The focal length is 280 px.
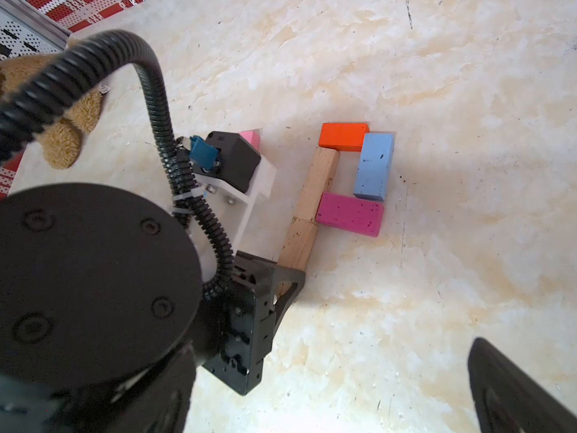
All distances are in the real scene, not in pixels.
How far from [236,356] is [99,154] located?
0.467 metres

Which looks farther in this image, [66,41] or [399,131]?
[66,41]

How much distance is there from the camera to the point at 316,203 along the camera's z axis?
0.278 metres

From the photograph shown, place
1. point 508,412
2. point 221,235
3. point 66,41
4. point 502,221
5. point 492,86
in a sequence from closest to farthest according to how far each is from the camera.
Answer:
point 508,412 → point 221,235 → point 502,221 → point 492,86 → point 66,41

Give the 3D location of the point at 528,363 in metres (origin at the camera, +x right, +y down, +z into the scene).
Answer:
(0.170, 0.097, 0.180)

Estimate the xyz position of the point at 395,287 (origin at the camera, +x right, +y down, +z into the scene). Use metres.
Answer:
(0.094, 0.057, 0.235)

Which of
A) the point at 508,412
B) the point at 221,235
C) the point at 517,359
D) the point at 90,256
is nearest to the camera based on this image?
the point at 508,412

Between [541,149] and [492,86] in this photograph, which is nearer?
[541,149]

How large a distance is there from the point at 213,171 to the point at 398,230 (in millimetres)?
165

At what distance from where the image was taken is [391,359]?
225 millimetres

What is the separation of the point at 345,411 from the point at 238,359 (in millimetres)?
114

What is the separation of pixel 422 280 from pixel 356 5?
0.321m

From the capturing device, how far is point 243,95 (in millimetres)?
387

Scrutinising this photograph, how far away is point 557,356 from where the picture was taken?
0.173m

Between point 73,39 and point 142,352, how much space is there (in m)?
0.881

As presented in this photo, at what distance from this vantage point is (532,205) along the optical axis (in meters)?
0.198

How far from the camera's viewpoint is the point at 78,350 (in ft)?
0.239

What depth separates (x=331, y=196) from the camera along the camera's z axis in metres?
0.271

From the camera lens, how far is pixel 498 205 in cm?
21.0

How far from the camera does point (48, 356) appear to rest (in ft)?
0.227

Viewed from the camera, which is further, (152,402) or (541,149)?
(541,149)

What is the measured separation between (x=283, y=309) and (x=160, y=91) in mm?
185

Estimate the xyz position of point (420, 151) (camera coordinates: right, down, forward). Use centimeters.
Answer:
(12.8, -5.9, 25.3)
